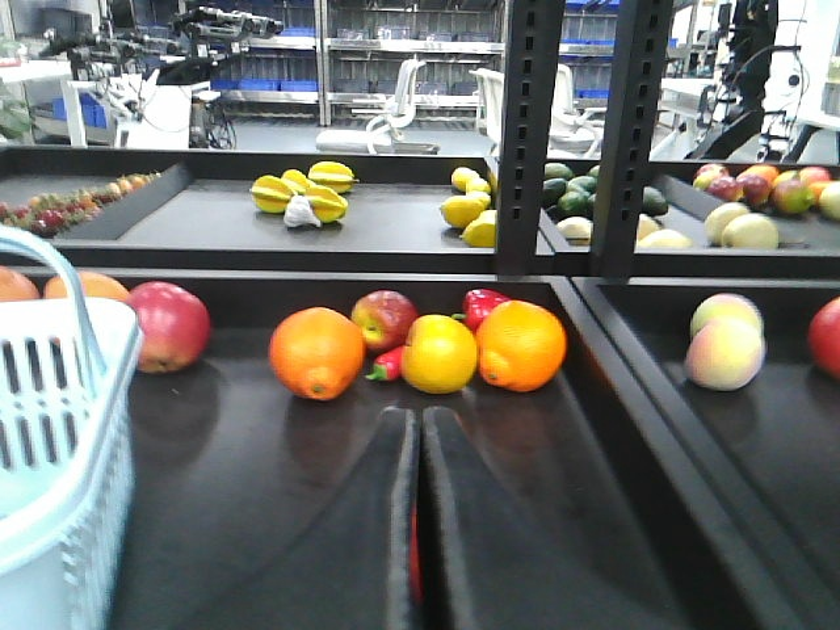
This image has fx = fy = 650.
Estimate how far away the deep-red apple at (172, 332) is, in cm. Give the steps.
Physical span ~ 9.6 cm
Endpoints: (164, 282), (178, 369)
Span in pixels = sqrt((178 - 164)**2 + (369 - 282)**2) = 88 px
Distance from the camera = focal length * physical span / span in pixels = 650 * 9.6 / 88 = 70.9 cm
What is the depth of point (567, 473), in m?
0.57
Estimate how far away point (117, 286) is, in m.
0.75
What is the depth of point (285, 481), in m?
0.55
